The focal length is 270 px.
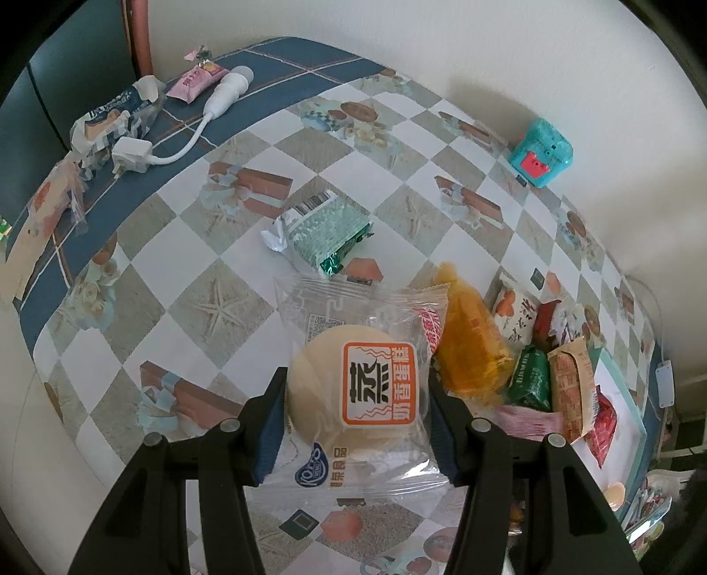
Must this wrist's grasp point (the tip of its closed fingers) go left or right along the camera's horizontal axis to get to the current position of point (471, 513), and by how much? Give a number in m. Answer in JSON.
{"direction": "right", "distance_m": 0.027}

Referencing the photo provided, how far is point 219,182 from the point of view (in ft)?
0.726

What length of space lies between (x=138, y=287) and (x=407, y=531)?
0.301 metres

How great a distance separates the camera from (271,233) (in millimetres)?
198

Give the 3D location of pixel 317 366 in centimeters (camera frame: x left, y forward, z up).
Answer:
(1.3, 9.6, -2.2)

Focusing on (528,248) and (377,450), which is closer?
(377,450)

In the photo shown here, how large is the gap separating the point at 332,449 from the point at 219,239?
0.629 ft

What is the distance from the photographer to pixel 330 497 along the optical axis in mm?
77

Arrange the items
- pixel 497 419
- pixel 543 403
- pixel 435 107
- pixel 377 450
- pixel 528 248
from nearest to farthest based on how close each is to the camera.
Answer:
1. pixel 377 450
2. pixel 497 419
3. pixel 543 403
4. pixel 528 248
5. pixel 435 107

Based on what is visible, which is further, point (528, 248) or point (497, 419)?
point (528, 248)

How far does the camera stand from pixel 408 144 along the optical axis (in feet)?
0.947

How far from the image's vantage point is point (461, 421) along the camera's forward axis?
0.078m

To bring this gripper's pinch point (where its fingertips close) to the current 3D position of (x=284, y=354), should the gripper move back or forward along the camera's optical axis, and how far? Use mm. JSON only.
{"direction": "forward", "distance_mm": 59}

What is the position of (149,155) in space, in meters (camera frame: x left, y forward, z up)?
(0.217, 0.197, 0.159)

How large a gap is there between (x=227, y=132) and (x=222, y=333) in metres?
0.233

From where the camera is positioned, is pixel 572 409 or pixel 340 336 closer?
pixel 340 336

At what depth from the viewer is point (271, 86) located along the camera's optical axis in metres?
0.285

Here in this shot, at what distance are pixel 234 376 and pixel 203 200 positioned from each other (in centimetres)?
16.1

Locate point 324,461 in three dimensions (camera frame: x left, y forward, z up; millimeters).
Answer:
(9, 80, -52)

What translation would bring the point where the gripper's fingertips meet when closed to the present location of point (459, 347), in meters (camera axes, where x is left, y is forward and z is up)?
(-0.076, 0.050, 0.004)

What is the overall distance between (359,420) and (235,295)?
15.1cm

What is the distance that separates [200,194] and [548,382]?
36.6cm

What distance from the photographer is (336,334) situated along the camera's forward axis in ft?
0.326

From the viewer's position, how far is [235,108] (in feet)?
0.850

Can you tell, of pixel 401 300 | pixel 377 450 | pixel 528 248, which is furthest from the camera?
pixel 528 248

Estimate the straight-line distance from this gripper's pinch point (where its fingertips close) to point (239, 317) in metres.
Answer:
0.106

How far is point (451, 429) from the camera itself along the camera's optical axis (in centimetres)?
7.5
